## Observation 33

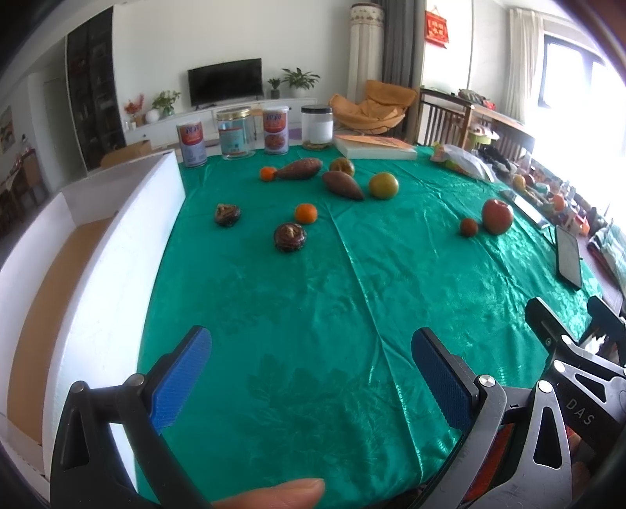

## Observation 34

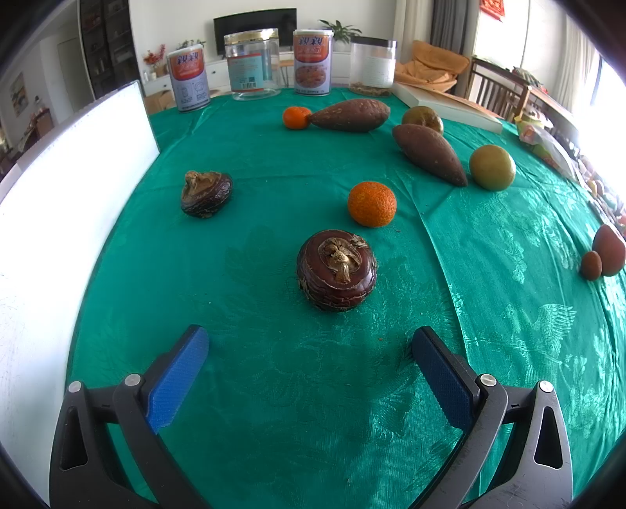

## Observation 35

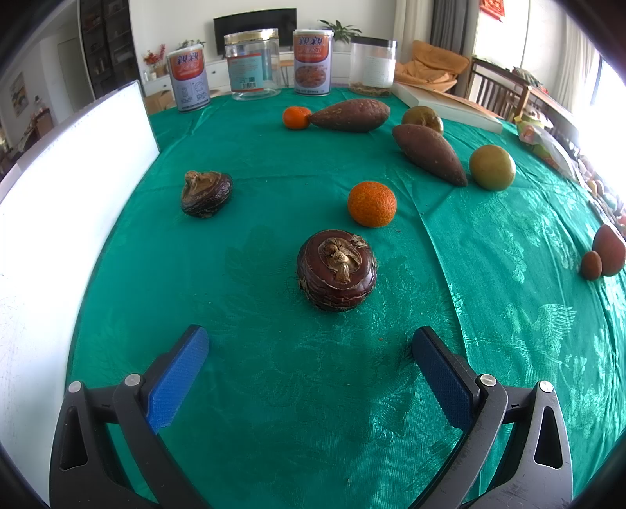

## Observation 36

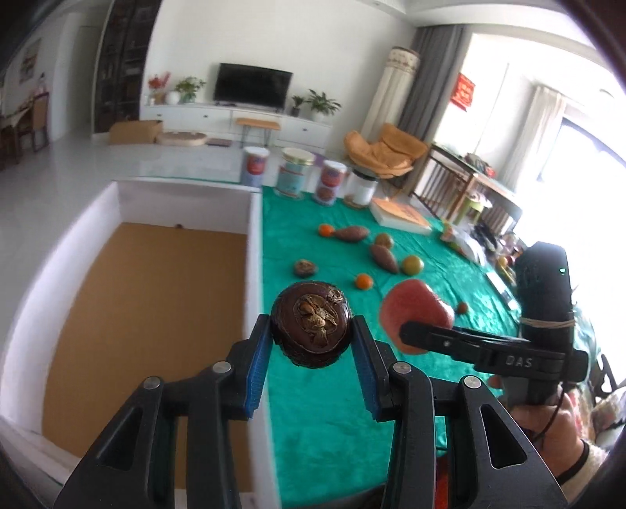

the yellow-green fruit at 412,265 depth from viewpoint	52.1 centimetres
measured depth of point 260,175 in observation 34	19.3 centimetres
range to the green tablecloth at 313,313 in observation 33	24.2 centimetres
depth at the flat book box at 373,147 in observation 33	55.9 centimetres
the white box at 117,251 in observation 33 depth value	18.2 centimetres
